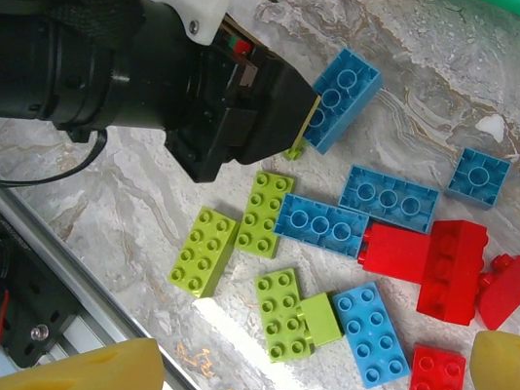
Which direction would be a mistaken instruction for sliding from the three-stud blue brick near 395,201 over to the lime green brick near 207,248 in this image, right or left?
right
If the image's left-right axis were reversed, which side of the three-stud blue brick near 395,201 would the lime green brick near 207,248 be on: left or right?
right
